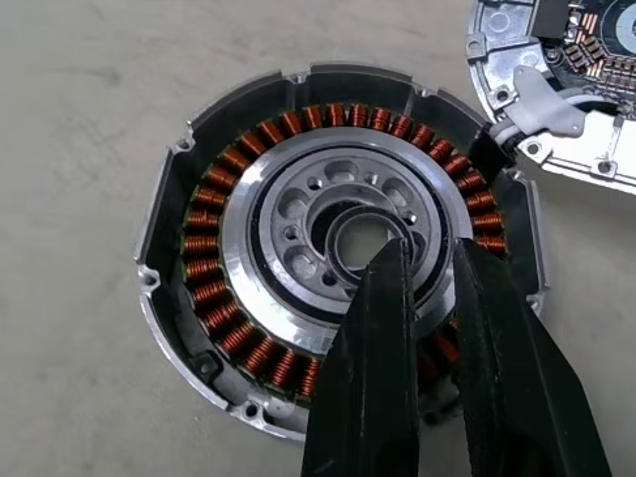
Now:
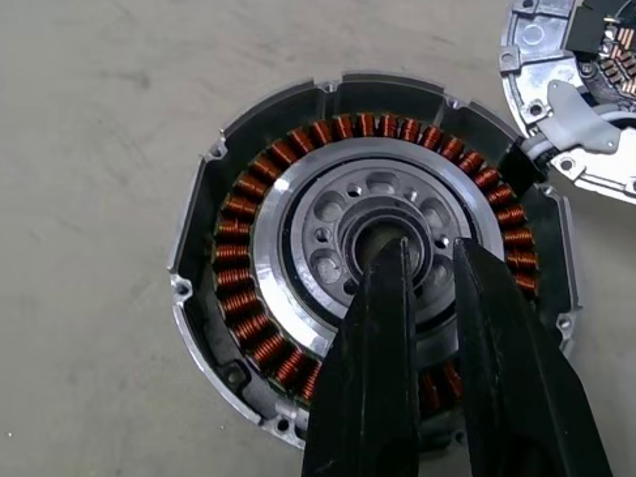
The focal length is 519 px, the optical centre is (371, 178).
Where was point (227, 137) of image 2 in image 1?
[195, 130]
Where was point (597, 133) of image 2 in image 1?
[563, 117]
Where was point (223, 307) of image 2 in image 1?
[193, 298]
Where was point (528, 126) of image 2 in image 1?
[495, 112]
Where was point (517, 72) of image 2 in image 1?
[484, 59]
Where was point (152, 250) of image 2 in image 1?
[123, 245]
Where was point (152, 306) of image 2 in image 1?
[125, 301]
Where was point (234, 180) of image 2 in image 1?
[203, 172]
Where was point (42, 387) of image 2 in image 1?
[11, 384]
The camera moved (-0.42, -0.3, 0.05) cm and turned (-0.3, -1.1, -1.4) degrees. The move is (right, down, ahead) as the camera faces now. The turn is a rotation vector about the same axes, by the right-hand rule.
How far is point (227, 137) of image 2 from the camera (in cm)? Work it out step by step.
Match in image 1: (195, 130)
Lens distortion: small
With the camera's turn undone = (195, 130) rotated by (0.3, 1.1, 1.4) degrees = (207, 123)
Disparity in x = 207 - 227 = -20 px
Pixels from centre = 207 - 371 = -164 px
Depth = (focal length * move right - pixels from centre * move ahead) / disparity = (519 * (-0.42) - (-164) * 0.05) / (-20) = (-217.98 - (-8.2)) / (-20) = -209.78 / (-20) = 10.5 cm
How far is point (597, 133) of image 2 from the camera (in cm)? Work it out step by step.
Match in image 1: (563, 117)
Lens distortion: small
With the camera's turn undone = (563, 117) rotated by (0.3, 1.1, 1.4) degrees = (576, 119)
Disparity in x = 576 - 597 = -21 px
Pixels from centre = 576 - 371 = 205 px
Depth = (focal length * move right - pixels from centre * move ahead) / disparity = (519 * (-0.42) - 205 * 0.05) / (-21) = (-217.98 - 10.25) / (-21) = -228.23 / (-21) = 10.9 cm
